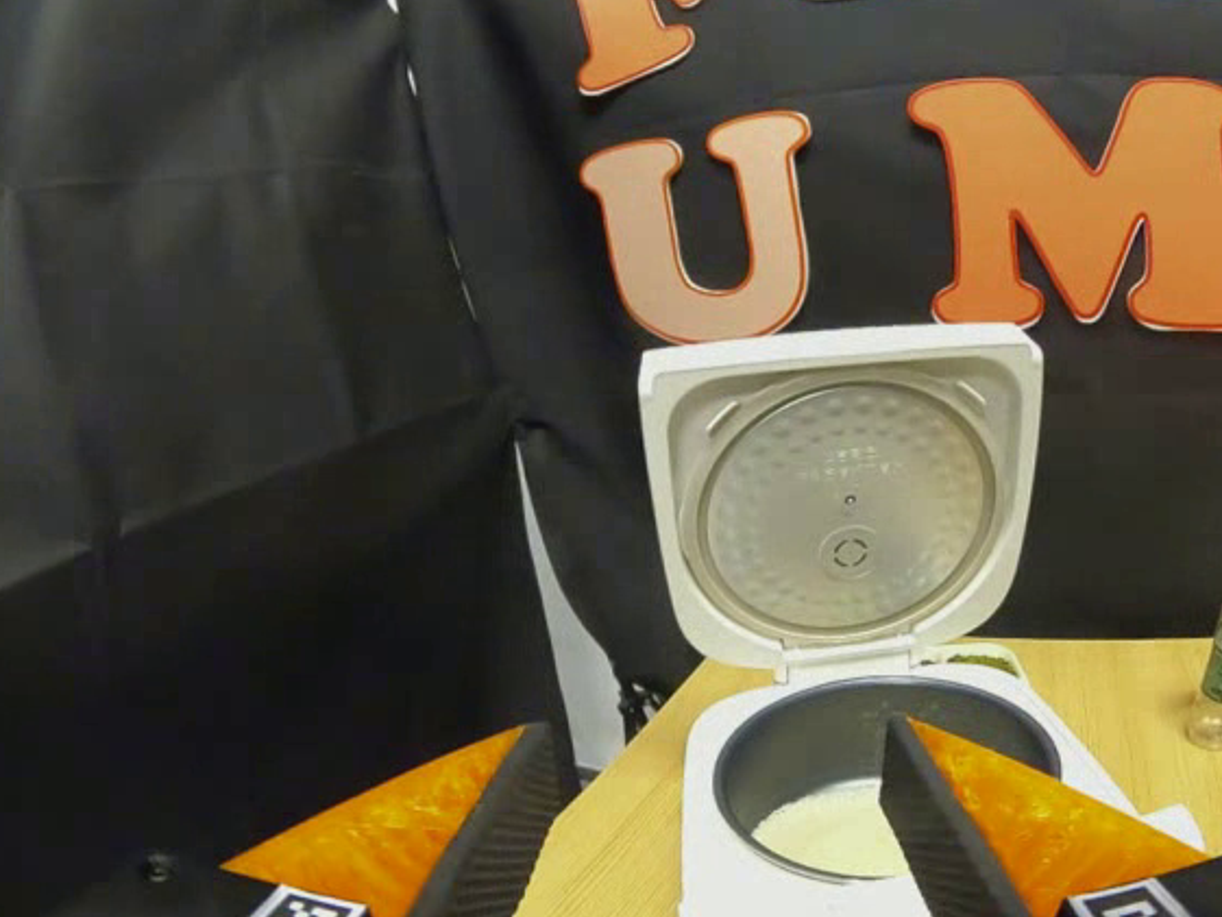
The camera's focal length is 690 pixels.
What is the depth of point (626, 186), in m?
0.898
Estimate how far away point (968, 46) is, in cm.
59.9
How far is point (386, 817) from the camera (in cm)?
9.7
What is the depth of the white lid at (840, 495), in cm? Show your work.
True span ≈ 24.4 cm
Opposite edges: (656, 511), (1032, 480)
Span in the image = √((1032 - 656)² + (511 - 480)²) = 377 px
Depth = focal length × true span / span in the image = 690 × 24.4 / 377 = 44.7 cm
